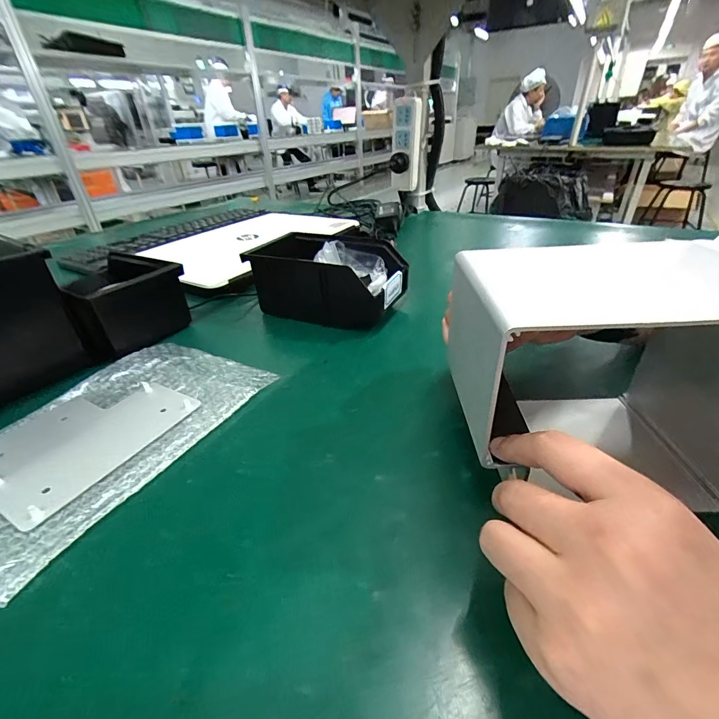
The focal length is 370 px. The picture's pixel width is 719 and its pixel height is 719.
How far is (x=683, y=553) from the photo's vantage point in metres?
0.115

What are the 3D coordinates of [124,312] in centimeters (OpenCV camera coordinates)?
(-23.3, -4.7, 36.7)

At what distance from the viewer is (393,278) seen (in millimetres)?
415

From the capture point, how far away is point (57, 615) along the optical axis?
187 millimetres

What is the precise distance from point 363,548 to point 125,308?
1.056ft

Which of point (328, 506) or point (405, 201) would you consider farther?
point (405, 201)

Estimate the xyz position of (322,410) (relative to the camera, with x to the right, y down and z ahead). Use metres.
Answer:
(-0.031, 0.043, 0.312)

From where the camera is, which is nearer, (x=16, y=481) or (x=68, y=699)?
(x=68, y=699)

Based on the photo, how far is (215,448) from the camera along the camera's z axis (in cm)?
27.5

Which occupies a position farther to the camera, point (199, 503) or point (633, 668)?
point (199, 503)

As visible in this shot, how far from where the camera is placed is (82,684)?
0.539 ft

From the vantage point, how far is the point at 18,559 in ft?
0.679

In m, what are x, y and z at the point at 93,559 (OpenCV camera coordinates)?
(-0.150, 0.113, 0.209)

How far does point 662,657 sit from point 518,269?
20.0 centimetres

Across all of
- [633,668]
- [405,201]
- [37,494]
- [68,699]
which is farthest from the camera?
[405,201]

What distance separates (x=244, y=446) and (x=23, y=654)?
0.145m

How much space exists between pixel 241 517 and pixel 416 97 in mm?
836

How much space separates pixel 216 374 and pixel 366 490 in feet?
0.624

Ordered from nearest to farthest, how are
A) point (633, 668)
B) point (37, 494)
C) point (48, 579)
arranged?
point (633, 668) → point (48, 579) → point (37, 494)

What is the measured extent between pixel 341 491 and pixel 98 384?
0.258 metres

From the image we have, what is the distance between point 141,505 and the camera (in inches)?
9.30

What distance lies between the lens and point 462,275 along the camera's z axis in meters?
0.246

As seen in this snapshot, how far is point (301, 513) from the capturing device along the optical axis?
0.755 feet
